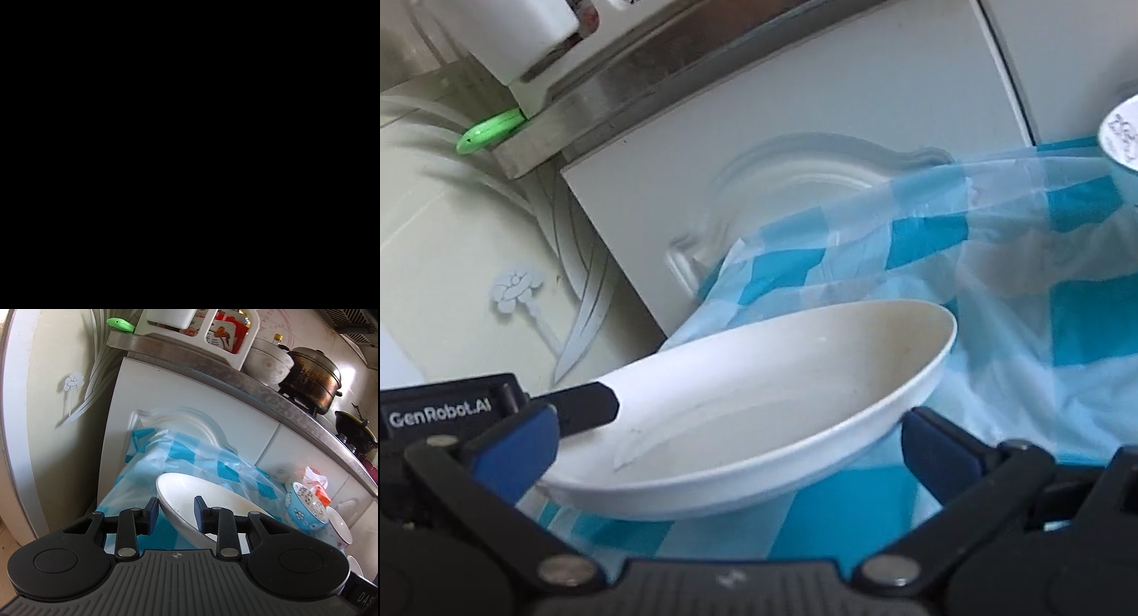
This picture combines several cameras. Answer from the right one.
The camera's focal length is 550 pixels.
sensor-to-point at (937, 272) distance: 29 cm
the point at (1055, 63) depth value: 30 cm
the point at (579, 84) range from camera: 40 cm
